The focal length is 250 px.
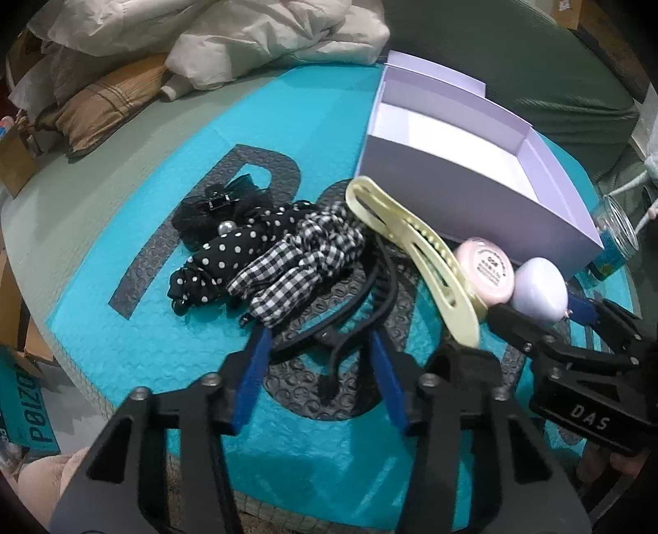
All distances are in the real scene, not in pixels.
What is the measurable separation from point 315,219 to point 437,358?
0.095 m

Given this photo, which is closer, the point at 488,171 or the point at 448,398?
the point at 448,398

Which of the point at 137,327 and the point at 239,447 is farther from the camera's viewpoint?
the point at 137,327

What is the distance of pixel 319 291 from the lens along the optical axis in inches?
5.60

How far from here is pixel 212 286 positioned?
0.118m

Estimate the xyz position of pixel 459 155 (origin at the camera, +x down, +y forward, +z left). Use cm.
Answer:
(-11.9, 22.9, -15.2)

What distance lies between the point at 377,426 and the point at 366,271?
89 mm

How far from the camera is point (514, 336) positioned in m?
0.100

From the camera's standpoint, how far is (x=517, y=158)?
257 millimetres

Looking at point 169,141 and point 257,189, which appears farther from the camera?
point 169,141

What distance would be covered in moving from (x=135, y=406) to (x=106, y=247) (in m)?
0.152

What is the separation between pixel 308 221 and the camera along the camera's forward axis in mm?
134

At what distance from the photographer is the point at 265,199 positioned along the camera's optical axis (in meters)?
0.150

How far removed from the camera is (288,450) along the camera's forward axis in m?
0.096

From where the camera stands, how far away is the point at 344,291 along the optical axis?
144mm

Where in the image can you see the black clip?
(358, 325)

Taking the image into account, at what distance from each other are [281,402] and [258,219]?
95 mm

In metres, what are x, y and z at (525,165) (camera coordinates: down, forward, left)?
(-0.134, 0.238, -0.278)
